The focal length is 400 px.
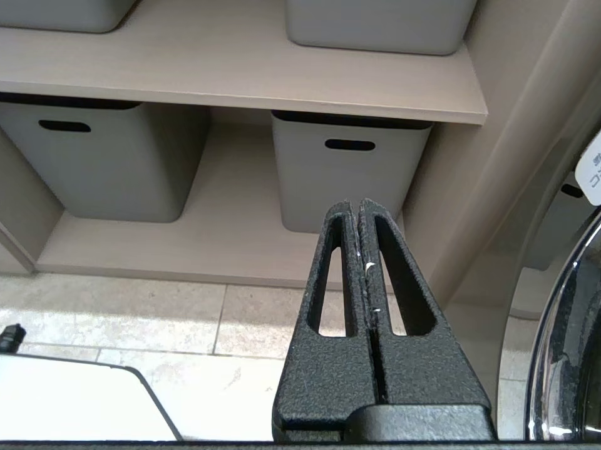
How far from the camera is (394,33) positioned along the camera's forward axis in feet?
1.757

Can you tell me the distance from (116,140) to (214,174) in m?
0.309

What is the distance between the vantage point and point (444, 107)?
50.8 centimetres

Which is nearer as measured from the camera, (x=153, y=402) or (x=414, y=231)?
(x=153, y=402)

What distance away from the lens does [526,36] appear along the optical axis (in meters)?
0.409

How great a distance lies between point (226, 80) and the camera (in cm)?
51.8

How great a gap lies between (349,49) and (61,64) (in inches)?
14.87

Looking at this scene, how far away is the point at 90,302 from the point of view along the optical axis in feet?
2.721

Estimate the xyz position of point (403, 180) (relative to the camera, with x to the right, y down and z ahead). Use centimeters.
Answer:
(19.6, -8.3, 74.8)

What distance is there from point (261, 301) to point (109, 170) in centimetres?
38.2

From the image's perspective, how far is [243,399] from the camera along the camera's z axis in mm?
702

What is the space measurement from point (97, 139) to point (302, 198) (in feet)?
1.221

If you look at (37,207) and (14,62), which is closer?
(14,62)

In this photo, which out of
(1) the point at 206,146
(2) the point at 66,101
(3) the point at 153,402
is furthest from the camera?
(1) the point at 206,146

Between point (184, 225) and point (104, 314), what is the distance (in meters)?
0.237

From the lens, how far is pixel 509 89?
442 mm

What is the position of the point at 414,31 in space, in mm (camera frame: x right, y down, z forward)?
(155, -261, 532)

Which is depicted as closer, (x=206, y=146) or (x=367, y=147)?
(x=367, y=147)

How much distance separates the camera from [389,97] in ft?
1.686

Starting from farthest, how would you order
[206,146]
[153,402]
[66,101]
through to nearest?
1. [206,146]
2. [66,101]
3. [153,402]

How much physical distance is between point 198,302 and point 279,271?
6.98 inches

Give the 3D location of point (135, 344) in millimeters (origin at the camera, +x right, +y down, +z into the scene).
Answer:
(-310, 226, 773)

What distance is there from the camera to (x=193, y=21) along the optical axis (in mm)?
601
